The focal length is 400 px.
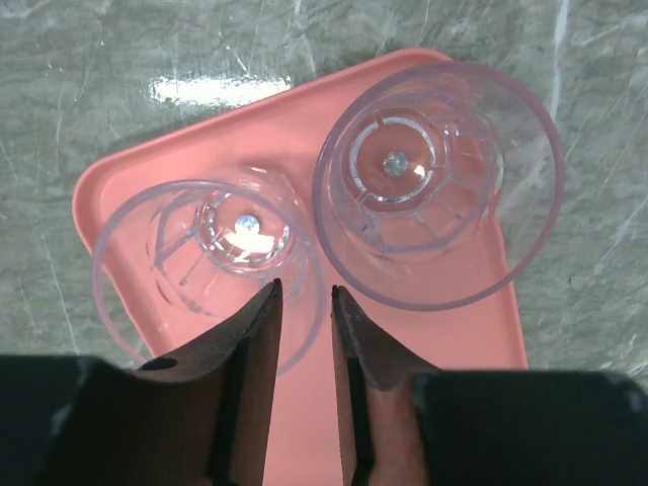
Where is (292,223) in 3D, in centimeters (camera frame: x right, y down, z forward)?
(-1.7, -1.2, 22.2)

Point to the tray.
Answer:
(425,339)

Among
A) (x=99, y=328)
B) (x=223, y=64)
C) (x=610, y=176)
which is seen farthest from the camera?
(x=99, y=328)

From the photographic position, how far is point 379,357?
0.263 feet

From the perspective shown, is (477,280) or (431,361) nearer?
(477,280)

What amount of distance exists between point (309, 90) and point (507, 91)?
0.103 metres

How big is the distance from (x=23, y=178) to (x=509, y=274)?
279mm

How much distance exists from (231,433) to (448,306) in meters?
0.188

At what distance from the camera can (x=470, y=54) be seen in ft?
0.652

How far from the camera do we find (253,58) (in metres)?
0.198

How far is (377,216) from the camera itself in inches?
8.73

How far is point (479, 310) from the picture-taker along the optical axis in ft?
0.798

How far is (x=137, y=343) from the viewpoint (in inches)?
10.06

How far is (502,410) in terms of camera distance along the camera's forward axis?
31 mm

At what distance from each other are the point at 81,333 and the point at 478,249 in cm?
25.1

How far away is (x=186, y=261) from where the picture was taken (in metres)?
0.231

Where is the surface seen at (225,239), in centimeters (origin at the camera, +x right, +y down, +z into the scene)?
(-5.5, -0.3, 22.5)

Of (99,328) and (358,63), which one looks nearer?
(358,63)
